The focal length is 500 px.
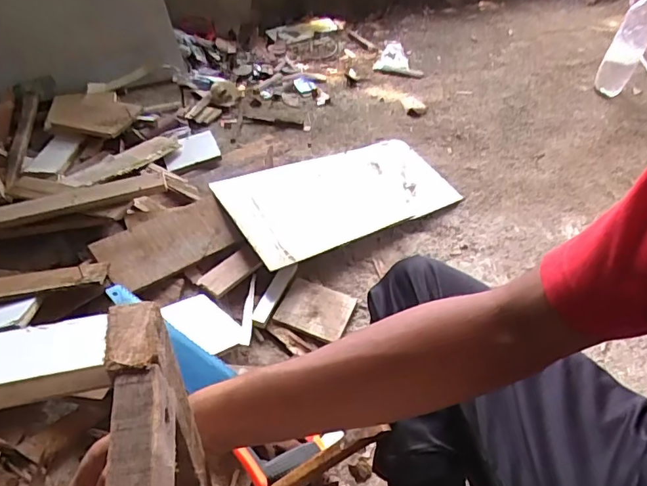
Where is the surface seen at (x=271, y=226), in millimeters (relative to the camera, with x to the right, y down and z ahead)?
(-108, -33, 1046)

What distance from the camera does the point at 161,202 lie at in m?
1.06

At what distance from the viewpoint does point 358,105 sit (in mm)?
1552

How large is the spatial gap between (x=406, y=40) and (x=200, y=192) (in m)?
1.10

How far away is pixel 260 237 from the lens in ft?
3.35

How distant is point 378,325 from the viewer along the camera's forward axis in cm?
40.6

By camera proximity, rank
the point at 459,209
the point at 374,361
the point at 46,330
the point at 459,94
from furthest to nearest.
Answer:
the point at 459,94, the point at 459,209, the point at 374,361, the point at 46,330

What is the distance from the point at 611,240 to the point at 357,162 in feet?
3.19

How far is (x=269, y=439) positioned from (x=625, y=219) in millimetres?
295

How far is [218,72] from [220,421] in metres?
1.43

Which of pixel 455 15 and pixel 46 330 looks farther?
pixel 455 15

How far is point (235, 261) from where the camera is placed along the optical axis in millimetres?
980

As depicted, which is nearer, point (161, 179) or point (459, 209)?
point (161, 179)

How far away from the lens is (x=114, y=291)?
0.81m

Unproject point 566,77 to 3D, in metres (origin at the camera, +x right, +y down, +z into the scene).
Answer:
(0.822, -0.556, 1.698)

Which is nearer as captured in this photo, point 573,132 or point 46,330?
point 46,330

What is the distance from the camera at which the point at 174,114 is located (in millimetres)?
1368

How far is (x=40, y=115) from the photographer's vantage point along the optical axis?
1.40 metres

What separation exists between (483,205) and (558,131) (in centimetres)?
44.3

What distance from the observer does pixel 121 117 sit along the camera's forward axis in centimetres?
128.7

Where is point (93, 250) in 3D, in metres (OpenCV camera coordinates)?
(-0.418, 0.014, 0.908)

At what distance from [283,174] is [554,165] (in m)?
0.73

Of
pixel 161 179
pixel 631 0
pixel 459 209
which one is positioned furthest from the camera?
pixel 631 0
